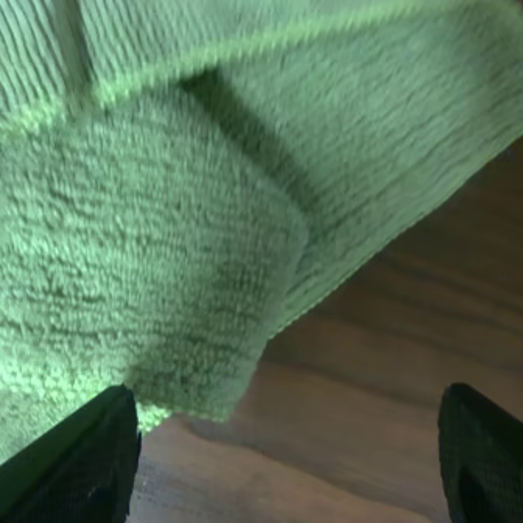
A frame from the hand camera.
Input: In the tool frame, what is the left/right and up/down move toward the cloth @ x=115, y=148? Reply in plain English.
Output: Aligning the claw with the cloth @ x=115, y=148 in the tool frame takes 3.3 cm left and 4.6 cm up.
Input: Given the gripper's current pointing direction, how far ahead of the fingertips is the cloth @ x=115, y=148? Reply in plain English.
Output: The approach depth from the fingertips to the cloth @ x=115, y=148 is about 2.8 cm.
